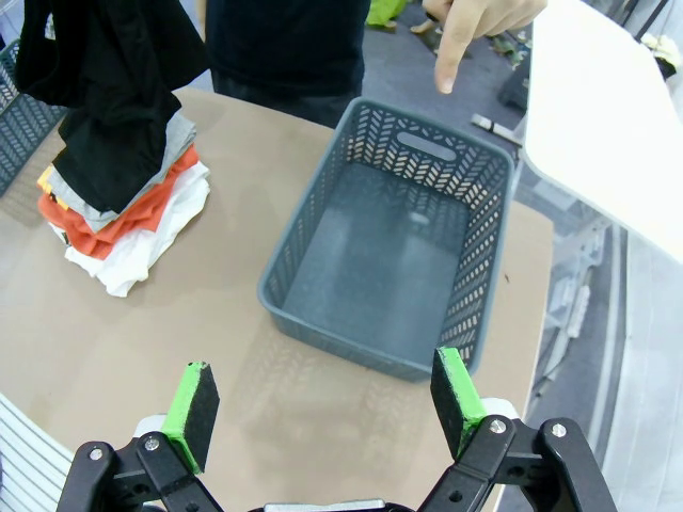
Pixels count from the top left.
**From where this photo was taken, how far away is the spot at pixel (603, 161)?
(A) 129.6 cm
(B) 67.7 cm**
B

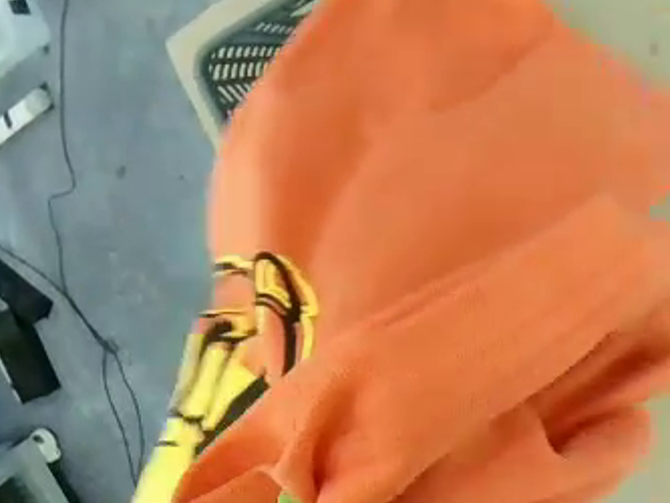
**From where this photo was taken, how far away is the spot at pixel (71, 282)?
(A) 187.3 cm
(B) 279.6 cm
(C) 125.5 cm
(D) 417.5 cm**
A

